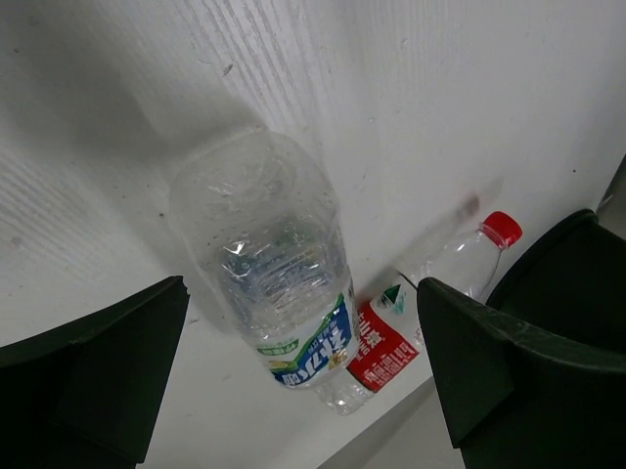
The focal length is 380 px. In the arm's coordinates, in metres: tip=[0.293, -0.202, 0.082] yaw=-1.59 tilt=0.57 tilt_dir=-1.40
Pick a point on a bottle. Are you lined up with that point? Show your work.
Bottle: pixel (273, 282)
Where the gripper would land: (229, 190)
Offset right in the picture: about -0.003 m
Offset up in the picture: about -0.022 m
Picture right, in the arm's axes = (cos(yaw), sin(yaw)) = (cos(-1.59), sin(-1.59)) = (-0.019, -1.000)
Picture up, in the arm's axes = (-sin(yaw), cos(yaw)) = (1.000, -0.019)
Move = offset right * picture right + offset up * picture up = -0.003 * (-0.019, -1.000) + (-0.022) * (1.000, -0.019) = (-0.022, 0.003) m
Goal = tip + move = (0.293, -0.202) + (-0.022, 0.003) = (0.271, -0.199) m
Length of the move = sqrt((-0.022)^2 + 0.003^2) = 0.022 m
Lined up (within 0.02 m)? 0.022 >= 0.02, so no
